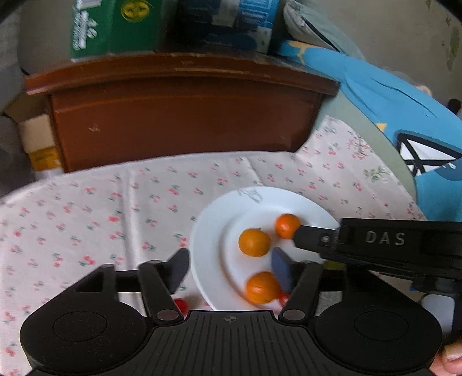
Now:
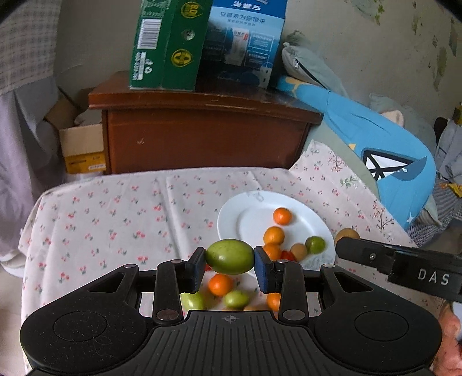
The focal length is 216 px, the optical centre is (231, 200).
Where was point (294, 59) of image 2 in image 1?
[299, 16]
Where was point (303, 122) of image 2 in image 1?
[314, 92]
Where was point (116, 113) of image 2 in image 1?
[60, 97]
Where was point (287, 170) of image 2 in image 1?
[294, 154]
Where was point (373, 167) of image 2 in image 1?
[410, 157]
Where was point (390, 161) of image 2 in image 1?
[433, 151]
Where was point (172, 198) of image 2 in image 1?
[136, 202]
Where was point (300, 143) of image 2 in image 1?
[310, 119]
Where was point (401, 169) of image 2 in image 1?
[448, 164]
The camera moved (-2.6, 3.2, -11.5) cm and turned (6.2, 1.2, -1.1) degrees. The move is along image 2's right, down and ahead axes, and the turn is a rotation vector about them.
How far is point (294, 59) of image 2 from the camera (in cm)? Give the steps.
Match in image 1: (299, 16)
Lens distortion: too large to triangulate
Estimated depth: about 46.2 cm
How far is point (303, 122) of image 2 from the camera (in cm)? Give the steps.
Match in image 1: (314, 92)
Lens distortion: too large to triangulate
Estimated depth: about 46.7 cm
